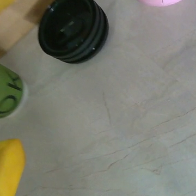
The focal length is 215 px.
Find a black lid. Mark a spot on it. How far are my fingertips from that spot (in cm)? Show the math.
Where the fingertips would meet: at (130, 149), depth ≈ 9.3 cm
Black lid: at (73, 27), depth ≈ 28.4 cm
Forward = object depth - fingertip depth = 28.4 - 9.3 = 19.1 cm
Right of the fingertips ≈ -7.2 cm
Down from the fingertips ≈ -9.0 cm
Total distance = √(forward² + right² + down²) = √(19.1² + (-7.2)² + (-9.0)²) = 22.3 cm
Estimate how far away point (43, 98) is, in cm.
29.2
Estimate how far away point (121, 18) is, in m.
0.305
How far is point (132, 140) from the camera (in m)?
0.247
